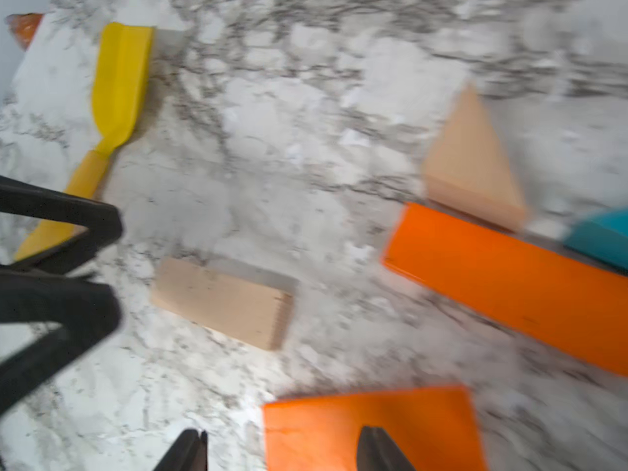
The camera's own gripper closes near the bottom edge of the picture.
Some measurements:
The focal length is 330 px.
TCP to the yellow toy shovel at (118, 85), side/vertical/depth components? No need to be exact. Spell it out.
one hundred sixteen millimetres to the left / eighty-seven millimetres up / two hundred twelve millimetres forward

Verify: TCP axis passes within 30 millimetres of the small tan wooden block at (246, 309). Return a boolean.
true

